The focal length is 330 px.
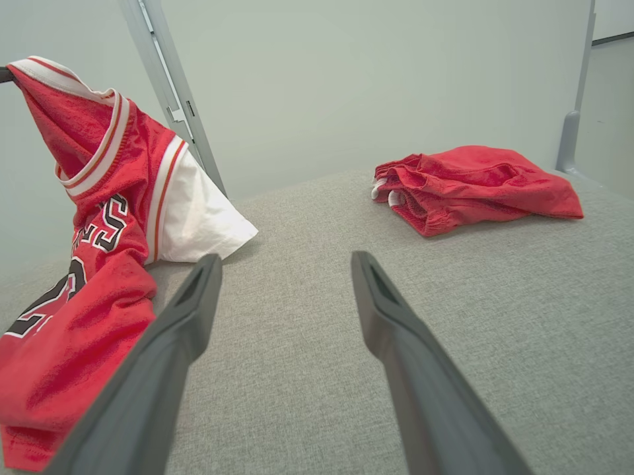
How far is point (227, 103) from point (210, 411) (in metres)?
0.70

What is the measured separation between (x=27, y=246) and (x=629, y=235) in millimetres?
1158

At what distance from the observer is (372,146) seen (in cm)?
87.7

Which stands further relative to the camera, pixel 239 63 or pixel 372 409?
pixel 239 63

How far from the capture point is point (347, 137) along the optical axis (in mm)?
850

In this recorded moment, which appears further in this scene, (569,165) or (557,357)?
(569,165)

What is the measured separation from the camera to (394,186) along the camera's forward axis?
1.187 ft

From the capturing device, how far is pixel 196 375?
0.24 m

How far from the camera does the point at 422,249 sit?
32.1 centimetres

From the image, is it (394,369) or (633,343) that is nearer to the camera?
(394,369)

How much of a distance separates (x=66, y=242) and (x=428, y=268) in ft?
3.03

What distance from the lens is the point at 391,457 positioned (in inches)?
7.35

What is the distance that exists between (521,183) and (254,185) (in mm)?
652

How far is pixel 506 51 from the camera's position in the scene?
0.83 m

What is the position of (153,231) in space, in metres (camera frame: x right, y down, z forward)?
(-0.172, -0.006, 0.324)

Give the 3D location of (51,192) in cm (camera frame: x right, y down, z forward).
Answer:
(-67.0, -11.3, 73.3)

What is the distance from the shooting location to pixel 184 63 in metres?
0.69
